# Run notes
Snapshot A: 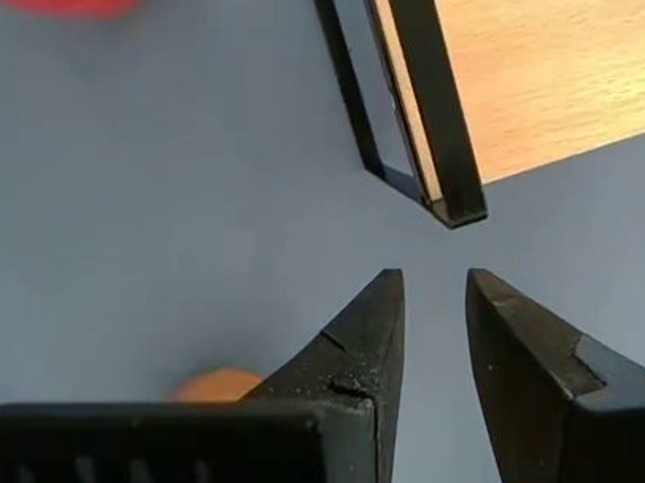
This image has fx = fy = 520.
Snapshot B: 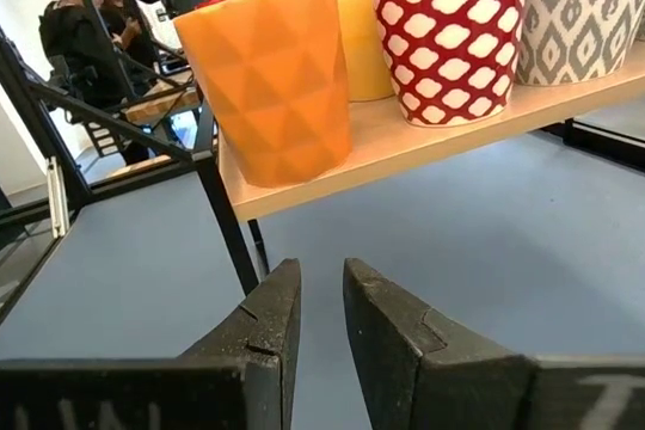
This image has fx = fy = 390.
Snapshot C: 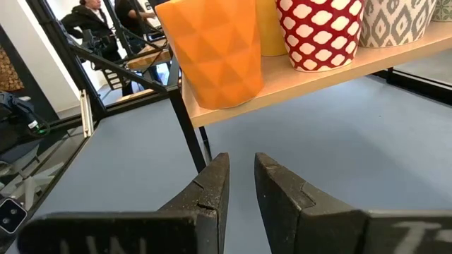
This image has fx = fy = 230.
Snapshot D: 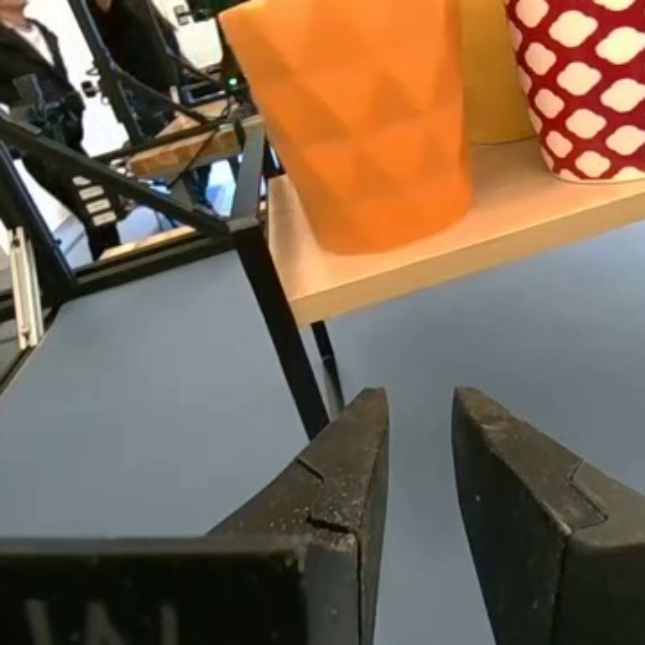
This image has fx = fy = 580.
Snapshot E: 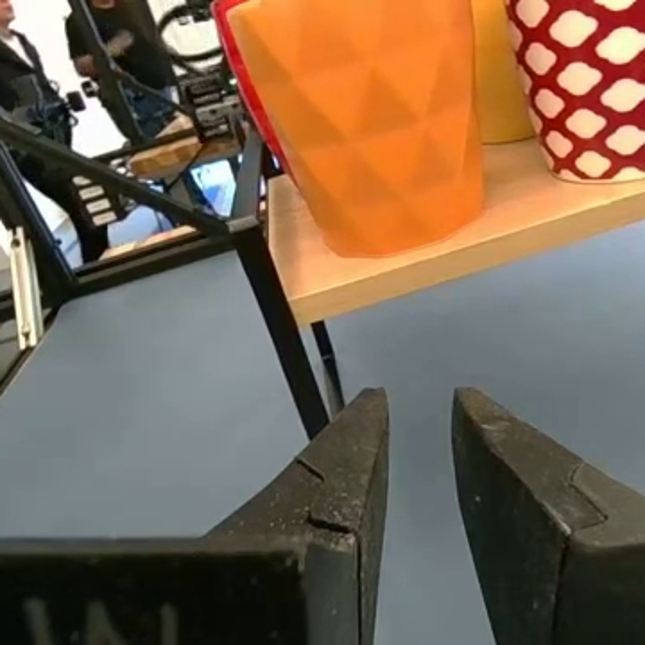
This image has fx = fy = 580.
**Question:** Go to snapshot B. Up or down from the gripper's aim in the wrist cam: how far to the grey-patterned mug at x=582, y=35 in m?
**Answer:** up: 0.076

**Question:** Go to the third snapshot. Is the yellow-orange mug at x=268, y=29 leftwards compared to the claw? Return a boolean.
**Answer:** false

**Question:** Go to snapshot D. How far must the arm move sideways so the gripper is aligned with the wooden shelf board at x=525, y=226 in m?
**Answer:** right: 0.044

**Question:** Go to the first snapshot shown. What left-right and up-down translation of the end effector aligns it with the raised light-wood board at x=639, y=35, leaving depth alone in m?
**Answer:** right: 0.067, up: 0.051

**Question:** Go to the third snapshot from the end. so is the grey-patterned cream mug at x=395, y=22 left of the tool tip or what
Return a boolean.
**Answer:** false

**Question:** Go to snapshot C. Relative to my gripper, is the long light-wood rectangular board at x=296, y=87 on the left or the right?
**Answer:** right

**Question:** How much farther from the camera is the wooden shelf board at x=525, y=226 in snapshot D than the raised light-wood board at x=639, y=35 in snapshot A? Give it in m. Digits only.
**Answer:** 0.050

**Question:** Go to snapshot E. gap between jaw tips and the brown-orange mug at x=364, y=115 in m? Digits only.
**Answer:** 0.120

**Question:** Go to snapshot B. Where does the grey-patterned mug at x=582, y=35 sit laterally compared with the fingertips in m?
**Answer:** right: 0.158

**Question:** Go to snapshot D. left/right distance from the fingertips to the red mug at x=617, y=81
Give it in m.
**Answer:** right: 0.075

